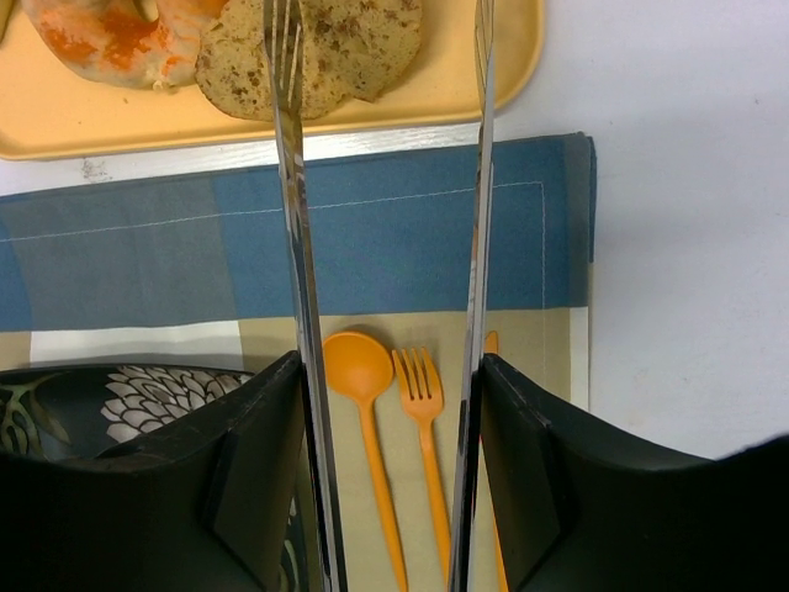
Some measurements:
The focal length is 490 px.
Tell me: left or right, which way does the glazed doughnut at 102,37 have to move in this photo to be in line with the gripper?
right
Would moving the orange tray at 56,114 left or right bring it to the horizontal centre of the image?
right
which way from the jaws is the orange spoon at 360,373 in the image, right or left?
left
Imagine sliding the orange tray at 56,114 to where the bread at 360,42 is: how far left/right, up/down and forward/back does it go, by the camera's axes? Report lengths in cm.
16.7 cm right, then 0.9 cm up, then 5.5 cm back
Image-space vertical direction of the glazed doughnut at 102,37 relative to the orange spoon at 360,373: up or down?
up
